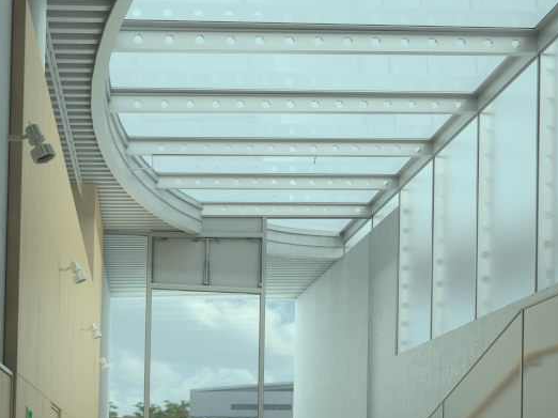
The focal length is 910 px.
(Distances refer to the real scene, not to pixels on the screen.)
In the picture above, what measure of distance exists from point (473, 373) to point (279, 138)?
691 cm

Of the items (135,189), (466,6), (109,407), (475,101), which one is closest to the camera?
(466,6)

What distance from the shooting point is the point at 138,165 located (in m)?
13.7

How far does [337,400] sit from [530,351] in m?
10.3

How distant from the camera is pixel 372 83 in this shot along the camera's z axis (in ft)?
37.8

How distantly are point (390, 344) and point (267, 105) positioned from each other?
4.78 metres

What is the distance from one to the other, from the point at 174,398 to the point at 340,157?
16.1ft

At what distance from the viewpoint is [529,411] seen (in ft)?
18.9

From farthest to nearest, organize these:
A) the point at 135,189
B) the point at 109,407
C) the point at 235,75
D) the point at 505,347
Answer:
the point at 109,407 > the point at 135,189 > the point at 235,75 > the point at 505,347

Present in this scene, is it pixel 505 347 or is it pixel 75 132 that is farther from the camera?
pixel 75 132

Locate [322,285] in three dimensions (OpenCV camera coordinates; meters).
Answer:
(0.77, 1.35, 16.36)

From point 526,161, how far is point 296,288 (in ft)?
21.9

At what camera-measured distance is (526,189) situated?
10.2 m

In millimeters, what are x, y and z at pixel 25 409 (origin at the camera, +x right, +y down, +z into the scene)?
(-1482, 1139, 5164)

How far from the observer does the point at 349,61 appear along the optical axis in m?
10.8

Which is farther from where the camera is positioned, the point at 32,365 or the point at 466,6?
the point at 466,6

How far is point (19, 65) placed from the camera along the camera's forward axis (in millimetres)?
5319

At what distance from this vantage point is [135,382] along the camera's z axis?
50.5 ft

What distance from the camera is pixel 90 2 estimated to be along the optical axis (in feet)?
26.8

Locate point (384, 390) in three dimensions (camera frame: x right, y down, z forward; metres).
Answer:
(1.75, 2.95, 14.88)

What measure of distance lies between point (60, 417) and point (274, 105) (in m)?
5.25

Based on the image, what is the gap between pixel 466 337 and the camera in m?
11.4

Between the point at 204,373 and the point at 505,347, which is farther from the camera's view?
the point at 204,373
